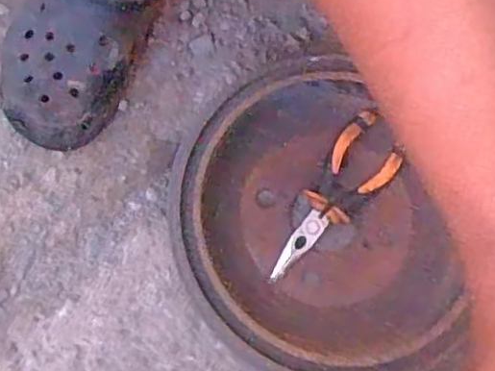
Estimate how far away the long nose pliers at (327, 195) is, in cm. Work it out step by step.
Opposite edges: (395, 145), (273, 282)
Physical size across the line of sight ≈ 14.2 cm
Size in the image = √((395 − 273)² + (282 − 145)²) = 183 px
Focal length ≈ 640 px
Distance = focal length × physical size ÷ size in the image = 640 × 14.2 ÷ 183 = 49.7 cm
